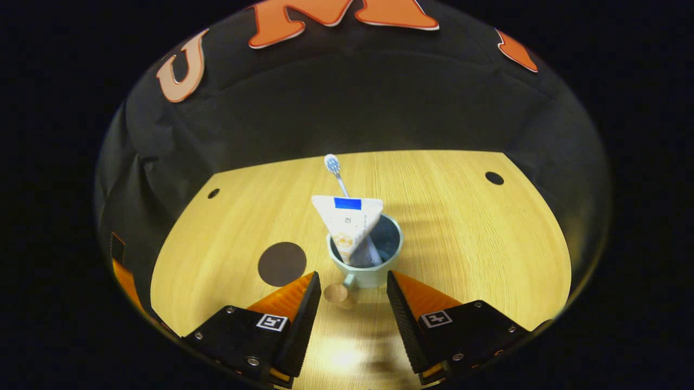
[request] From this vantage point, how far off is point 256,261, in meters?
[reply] Roughly 0.260 m
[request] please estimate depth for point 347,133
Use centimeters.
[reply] Roughly 39.6 cm
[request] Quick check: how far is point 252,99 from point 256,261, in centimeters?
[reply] Roughly 40.7 cm
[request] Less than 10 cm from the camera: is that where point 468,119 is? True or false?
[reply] False
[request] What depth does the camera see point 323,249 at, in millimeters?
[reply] Roughly 264 mm
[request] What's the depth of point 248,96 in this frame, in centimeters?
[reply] Roughly 29.4 cm
